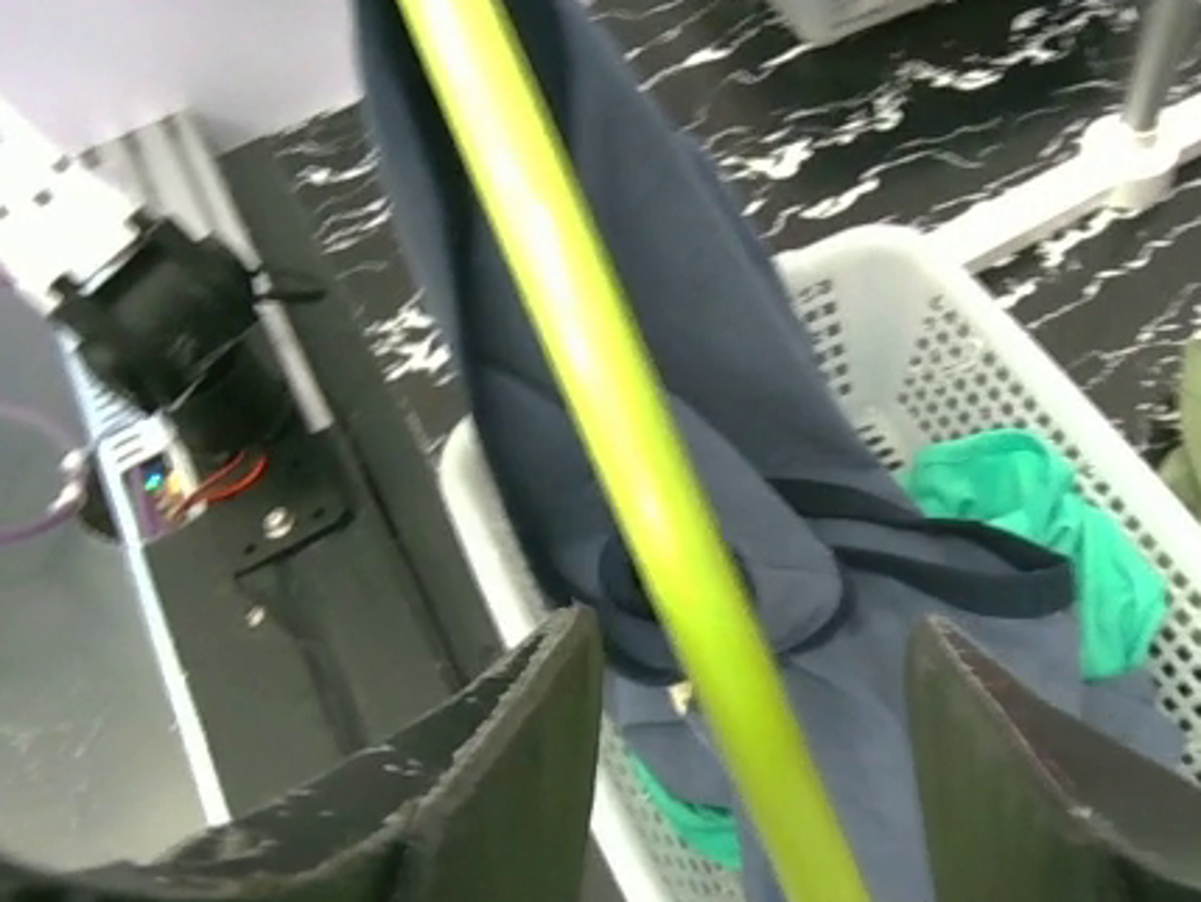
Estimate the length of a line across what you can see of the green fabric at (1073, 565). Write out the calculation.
Real size ≈ 12.5 cm
Opposite edges: (953, 441), (1150, 644)
Size in pixels = √((1150 - 953)² + (644 - 441)²) = 283 px
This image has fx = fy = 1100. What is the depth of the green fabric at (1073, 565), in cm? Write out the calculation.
Distance from the camera = focal length × real size / size in pixels = 1100 × 12.5 / 283 = 48.6 cm
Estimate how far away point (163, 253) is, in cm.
52.2
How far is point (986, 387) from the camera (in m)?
0.526
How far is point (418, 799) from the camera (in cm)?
8.3
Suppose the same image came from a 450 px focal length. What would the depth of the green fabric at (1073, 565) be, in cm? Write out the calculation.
Distance from the camera = focal length × real size / size in pixels = 450 × 12.5 / 283 = 19.9 cm
